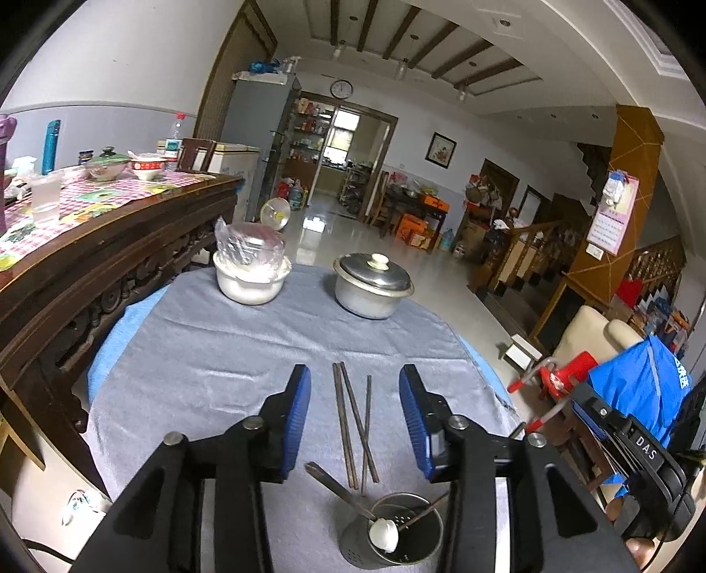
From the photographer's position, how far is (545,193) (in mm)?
4527

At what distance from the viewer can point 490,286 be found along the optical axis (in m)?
3.104

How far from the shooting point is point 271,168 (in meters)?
2.854

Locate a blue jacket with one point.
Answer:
[640,388]

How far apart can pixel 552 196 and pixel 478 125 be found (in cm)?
244.9

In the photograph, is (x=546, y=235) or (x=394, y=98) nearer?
(x=546, y=235)

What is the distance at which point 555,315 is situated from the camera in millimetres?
1921

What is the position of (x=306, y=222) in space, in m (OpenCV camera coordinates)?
(-0.632, -1.108, 3.612)

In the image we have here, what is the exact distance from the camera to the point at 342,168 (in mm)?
4621

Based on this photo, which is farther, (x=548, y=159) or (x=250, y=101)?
(x=548, y=159)

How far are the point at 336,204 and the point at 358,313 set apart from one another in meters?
4.652

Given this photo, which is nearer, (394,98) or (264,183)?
(264,183)

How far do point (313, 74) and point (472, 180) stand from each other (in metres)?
3.506

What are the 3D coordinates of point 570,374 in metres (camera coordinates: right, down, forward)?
(1.477, 0.490, 1.348)

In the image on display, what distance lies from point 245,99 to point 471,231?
4.344m

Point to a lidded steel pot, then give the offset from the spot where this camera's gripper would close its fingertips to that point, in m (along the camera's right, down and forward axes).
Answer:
(373, 287), offset (0.049, -0.071, 0.502)

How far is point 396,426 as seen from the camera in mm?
415

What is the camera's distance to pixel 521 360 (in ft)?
5.965

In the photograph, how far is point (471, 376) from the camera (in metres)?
0.599

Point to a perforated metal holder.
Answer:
(419,544)

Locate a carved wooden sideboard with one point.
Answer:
[110, 247]
